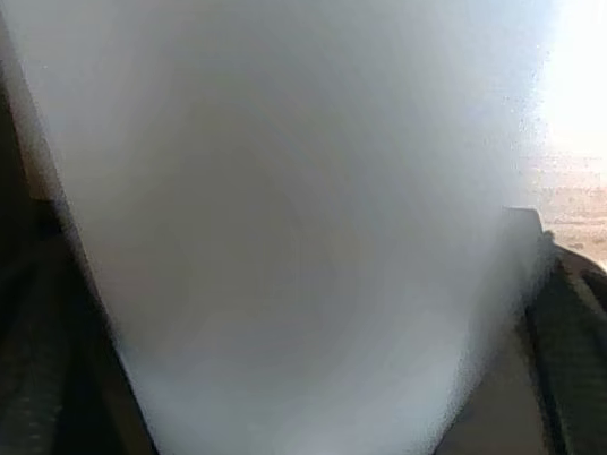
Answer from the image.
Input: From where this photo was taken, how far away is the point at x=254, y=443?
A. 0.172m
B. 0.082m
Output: B. 0.082m
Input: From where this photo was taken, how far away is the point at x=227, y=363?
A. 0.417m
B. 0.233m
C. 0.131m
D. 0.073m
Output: D. 0.073m
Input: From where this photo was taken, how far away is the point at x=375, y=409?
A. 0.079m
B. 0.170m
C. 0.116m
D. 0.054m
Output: A. 0.079m
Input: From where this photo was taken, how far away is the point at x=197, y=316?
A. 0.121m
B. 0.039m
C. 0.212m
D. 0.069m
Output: D. 0.069m
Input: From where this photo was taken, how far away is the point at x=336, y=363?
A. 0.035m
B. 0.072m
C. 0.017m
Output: B. 0.072m
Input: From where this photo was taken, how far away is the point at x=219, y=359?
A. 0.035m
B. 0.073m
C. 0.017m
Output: B. 0.073m
